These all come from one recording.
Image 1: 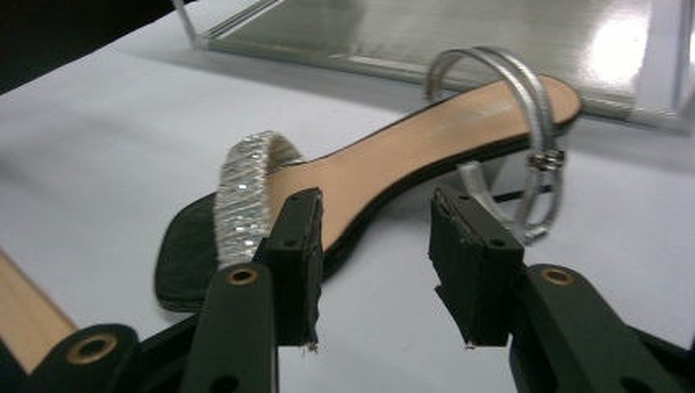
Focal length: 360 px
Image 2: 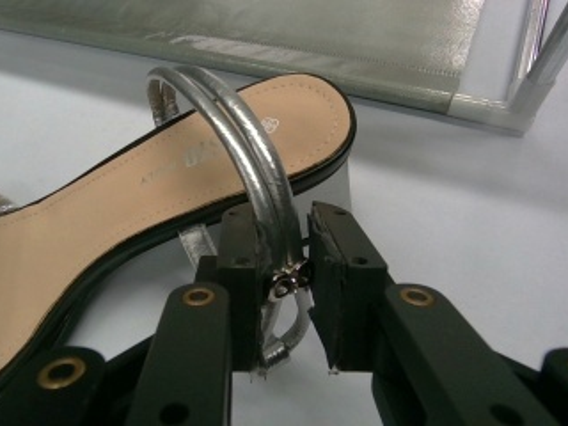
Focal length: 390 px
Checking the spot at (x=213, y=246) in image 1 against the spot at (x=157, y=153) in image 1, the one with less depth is the spot at (x=213, y=246) in image 1.
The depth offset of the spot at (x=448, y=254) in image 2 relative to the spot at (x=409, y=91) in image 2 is -4.3 cm.
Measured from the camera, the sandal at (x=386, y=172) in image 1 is 19.6 cm away.
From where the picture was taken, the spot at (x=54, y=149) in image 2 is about 21.4 cm away.
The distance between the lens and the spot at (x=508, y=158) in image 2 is 18.4 cm.
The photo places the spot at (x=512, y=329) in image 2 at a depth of 14.5 cm.
